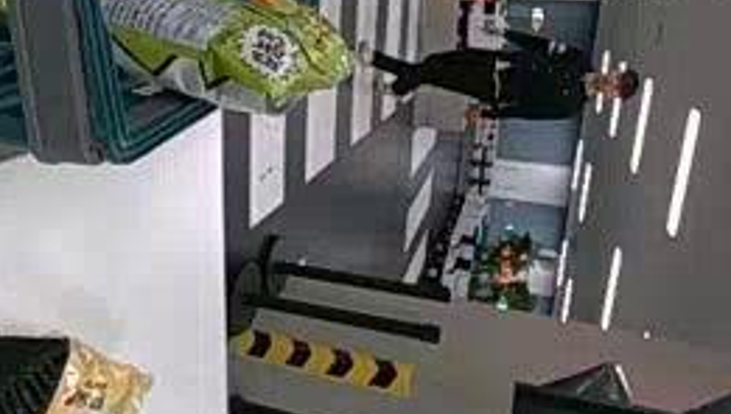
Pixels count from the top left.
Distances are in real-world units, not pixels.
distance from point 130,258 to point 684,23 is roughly 7.53 m
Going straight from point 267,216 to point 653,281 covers 5.21 m.
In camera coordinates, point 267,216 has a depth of 2.97 m.
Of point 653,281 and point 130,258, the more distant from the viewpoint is point 653,281.
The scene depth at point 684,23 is 6.82 m.
